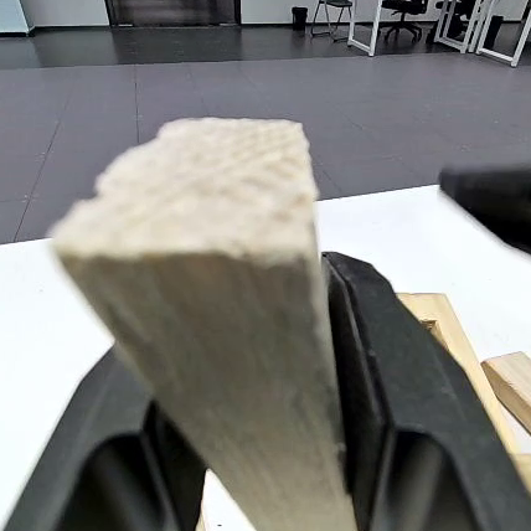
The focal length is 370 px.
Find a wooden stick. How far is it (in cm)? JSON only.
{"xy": [191, 253], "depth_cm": 4.7}
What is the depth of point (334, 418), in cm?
6.3
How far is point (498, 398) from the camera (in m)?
0.26
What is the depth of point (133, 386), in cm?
6.2
